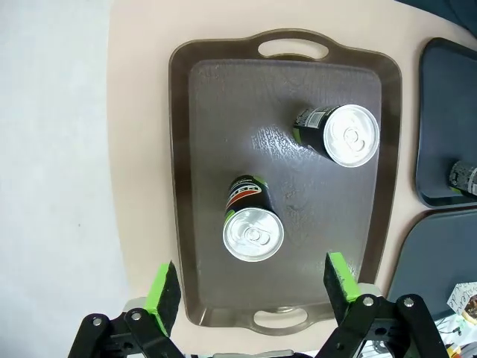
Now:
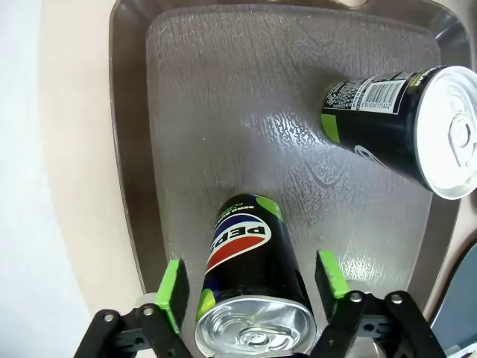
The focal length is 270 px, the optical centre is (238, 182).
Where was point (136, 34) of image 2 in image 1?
[183, 74]
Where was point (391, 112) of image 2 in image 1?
[317, 127]
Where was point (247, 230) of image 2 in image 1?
[249, 188]
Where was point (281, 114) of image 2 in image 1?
[269, 127]
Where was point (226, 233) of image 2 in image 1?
[238, 192]
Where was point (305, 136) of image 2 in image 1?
[284, 141]
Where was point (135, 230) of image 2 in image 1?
[177, 197]
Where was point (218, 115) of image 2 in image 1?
[232, 127]
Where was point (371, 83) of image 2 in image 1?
[314, 112]
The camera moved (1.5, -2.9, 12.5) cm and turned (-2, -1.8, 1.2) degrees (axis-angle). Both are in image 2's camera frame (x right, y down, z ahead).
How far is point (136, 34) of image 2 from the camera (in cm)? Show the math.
In image 1: (183, 74)
Lens distortion: too large to triangulate
Estimated depth ~ 16.0 cm
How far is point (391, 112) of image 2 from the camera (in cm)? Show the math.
In image 1: (317, 127)
Lens distortion: too large to triangulate
Estimated depth ~ 9.1 cm
